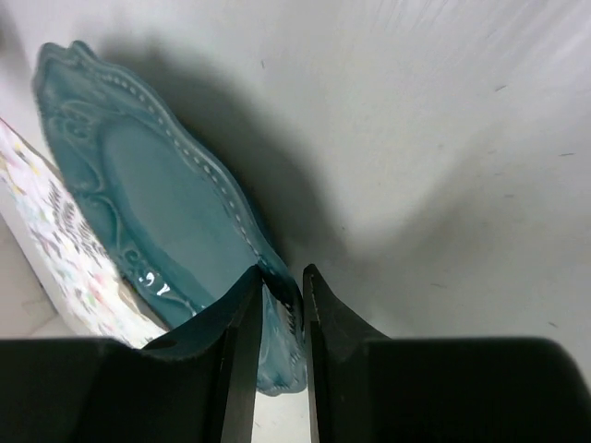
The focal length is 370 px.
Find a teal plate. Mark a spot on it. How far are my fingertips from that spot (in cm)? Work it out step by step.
Where the fingertips would meet: pixel (284, 271), depth ~ 14.9 cm
Teal plate: pixel (169, 212), depth ~ 19.9 cm
Forward = object depth - fingertip depth = 19.9 - 14.9 = 5.0 cm
Right of the fingertips ~ -6.5 cm
Down from the fingertips ~ -2.6 cm
Total distance = sqrt(forward**2 + right**2 + down**2) = sqrt(5.0**2 + (-6.5)**2 + (-2.6)**2) = 8.6 cm
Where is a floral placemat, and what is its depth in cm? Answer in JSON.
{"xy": [97, 297], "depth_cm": 45.5}
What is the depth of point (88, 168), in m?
0.211
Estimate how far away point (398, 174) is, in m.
0.123
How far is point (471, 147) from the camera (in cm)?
10.5
